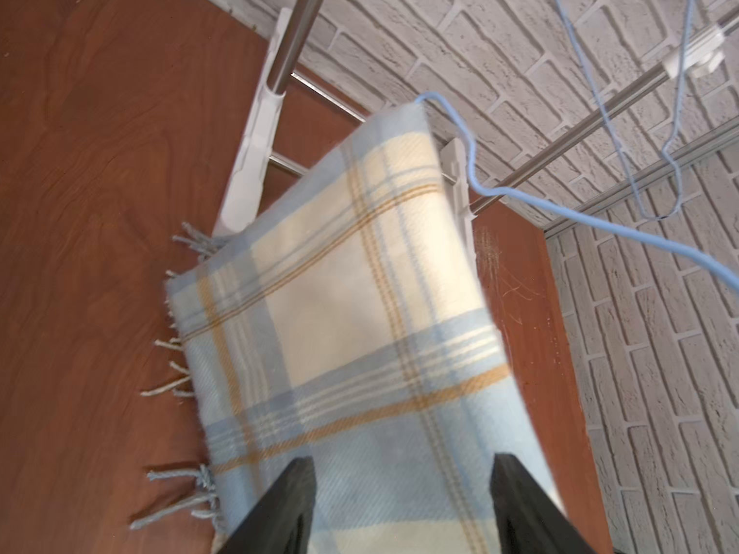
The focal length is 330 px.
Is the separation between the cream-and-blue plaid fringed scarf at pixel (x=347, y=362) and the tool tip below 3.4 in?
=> Nope
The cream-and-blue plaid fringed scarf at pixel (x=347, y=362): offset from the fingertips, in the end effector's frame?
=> 1.4 in to the left, 1.8 in down and 3.8 in forward
